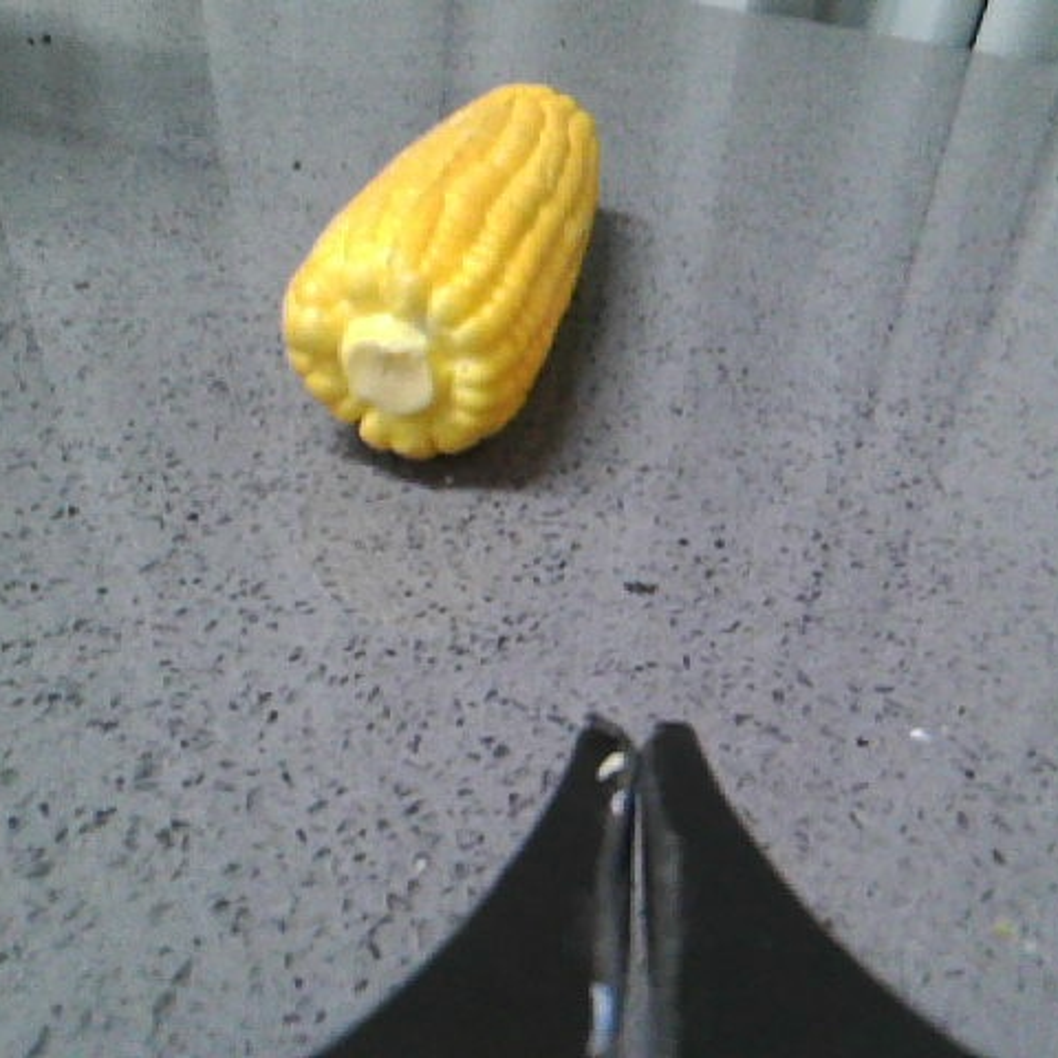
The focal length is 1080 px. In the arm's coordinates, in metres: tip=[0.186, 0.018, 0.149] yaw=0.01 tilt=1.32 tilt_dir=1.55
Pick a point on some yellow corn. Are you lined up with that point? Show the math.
Yellow corn: pixel (426, 298)
Going straight down, the gripper lands at: (614, 1010)
Error right in the image ≈ -0.038 m
Error up in the image ≈ 0.109 m
Image right, in the arm's axes = (cos(yaw), sin(yaw)) = (cos(0.01), sin(0.01)) = (1.000, 0.010)
Image up, in the arm's axes = (-sin(yaw), cos(yaw)) = (-0.010, 1.000)
Move = error right × image right + error up × image up = -0.038 × (1.000, 0.010) + 0.109 × (-0.010, 1.000) = (-0.039, 0.109) m
Goal = tip + move = (0.186, 0.018) + (-0.039, 0.109) = (0.147, 0.127) m
Length of the move = √((-0.039)² + 0.109²) = 0.116 m
Lined up (within 0.02 m)? 0.116 ≥ 0.02, so no
